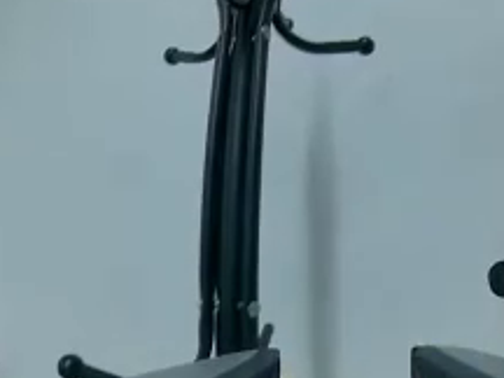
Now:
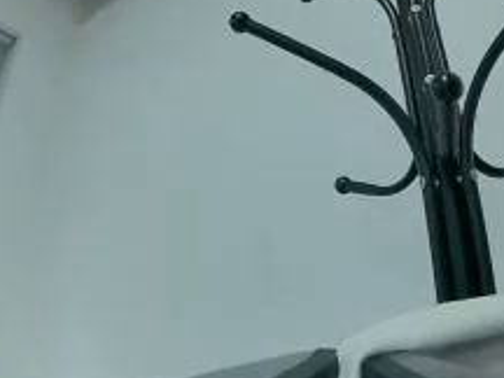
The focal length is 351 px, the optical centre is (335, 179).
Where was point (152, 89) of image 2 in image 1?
out of view
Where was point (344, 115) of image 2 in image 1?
hidden
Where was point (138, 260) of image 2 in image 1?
[28, 167]
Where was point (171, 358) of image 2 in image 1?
[48, 266]
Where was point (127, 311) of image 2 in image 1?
[13, 219]
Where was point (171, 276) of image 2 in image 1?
[56, 183]
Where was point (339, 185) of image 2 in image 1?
[168, 56]
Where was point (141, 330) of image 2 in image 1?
[23, 238]
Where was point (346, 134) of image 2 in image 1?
hidden
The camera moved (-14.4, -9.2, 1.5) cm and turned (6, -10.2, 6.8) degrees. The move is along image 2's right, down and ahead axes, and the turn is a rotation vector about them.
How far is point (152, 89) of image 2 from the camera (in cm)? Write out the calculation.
In image 1: out of view, so can't triangulate
Depth ≈ 118.6 cm
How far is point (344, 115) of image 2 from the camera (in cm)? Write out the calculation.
In image 1: hidden, so can't triangulate
Depth ≈ 86.7 cm
